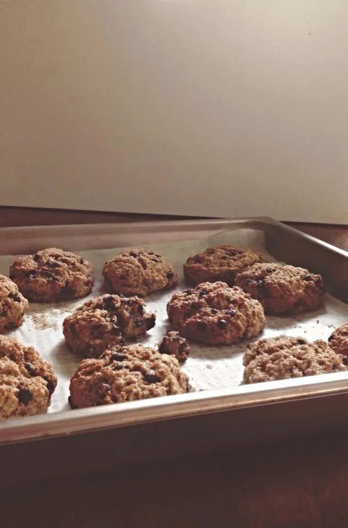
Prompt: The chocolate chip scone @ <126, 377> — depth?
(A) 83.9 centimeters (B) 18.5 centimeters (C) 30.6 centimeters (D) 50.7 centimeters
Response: (D)

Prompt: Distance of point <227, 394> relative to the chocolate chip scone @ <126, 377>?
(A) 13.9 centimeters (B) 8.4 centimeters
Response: (B)

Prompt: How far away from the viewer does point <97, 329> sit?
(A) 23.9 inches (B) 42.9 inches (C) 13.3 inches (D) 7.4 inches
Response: (A)

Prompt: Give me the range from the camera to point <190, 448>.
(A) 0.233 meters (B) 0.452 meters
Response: (B)

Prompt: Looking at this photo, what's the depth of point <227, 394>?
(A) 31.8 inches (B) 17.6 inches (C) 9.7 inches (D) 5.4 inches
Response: (B)

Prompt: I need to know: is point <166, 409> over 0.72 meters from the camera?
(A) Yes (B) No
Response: (B)

